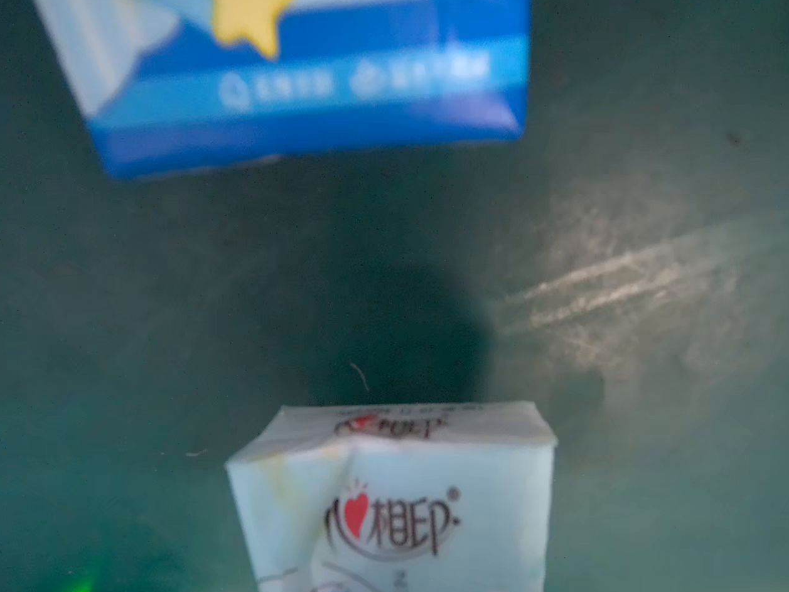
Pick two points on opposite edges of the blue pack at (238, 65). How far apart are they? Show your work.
Real size ≈ 5.1 cm
Opposite edges: (61, 65), (527, 65)
Size in pixels = 527 − 61 = 466 px
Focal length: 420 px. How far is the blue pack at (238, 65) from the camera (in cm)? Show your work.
Distance = focal length × real size / size in pixels = 420 × 5.1 / 466 = 4.6 cm
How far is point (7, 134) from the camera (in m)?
0.071
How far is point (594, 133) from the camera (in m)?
0.069
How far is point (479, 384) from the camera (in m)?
0.097
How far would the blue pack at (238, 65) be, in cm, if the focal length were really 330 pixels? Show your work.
Distance = focal length × real size / size in pixels = 330 × 5.1 / 466 = 3.6 cm
